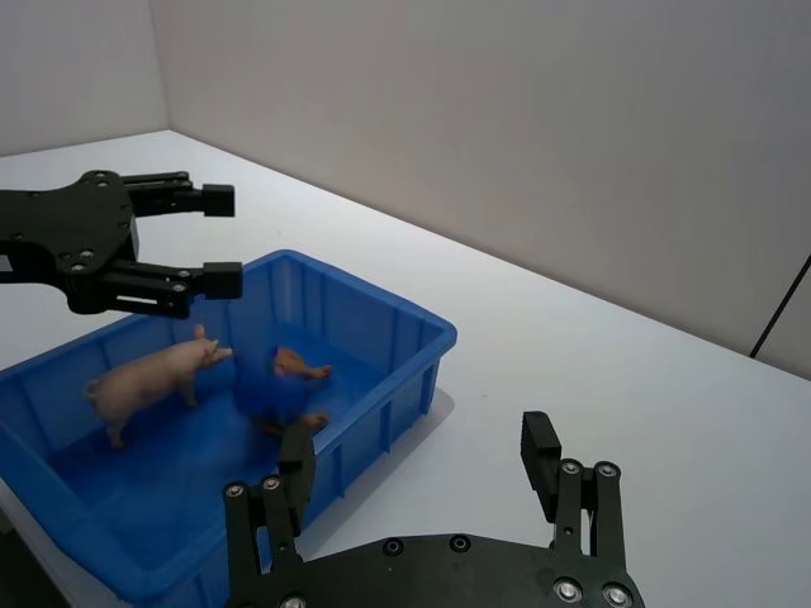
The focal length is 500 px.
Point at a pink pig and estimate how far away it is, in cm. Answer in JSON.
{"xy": [145, 380], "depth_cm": 32.1}
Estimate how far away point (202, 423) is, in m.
0.352
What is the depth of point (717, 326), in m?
0.488
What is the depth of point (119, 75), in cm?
80.7
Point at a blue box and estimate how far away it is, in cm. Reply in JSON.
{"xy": [136, 512], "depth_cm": 29.4}
